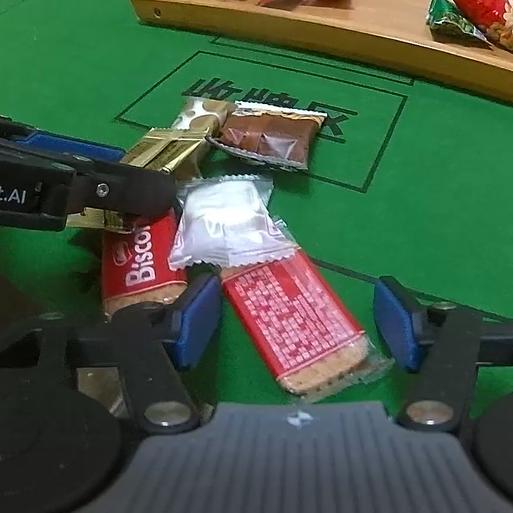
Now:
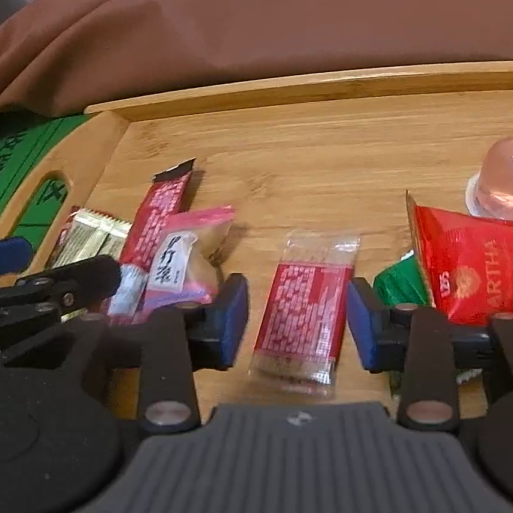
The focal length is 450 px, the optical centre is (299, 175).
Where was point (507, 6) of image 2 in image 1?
out of view
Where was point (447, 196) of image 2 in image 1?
hidden
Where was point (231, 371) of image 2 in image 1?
[346, 21]
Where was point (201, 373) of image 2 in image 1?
[329, 19]
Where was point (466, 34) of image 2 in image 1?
out of view
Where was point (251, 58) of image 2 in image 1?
out of view
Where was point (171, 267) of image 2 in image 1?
out of view
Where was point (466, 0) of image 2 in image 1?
out of view
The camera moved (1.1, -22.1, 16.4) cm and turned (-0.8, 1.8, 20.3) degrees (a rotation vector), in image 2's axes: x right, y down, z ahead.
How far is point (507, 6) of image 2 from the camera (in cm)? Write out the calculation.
In image 1: out of view, so can't triangulate
Depth by eye ≈ 30.1 cm
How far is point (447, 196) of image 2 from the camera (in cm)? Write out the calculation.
In image 1: hidden, so can't triangulate
Depth by eye ≈ 22.4 cm
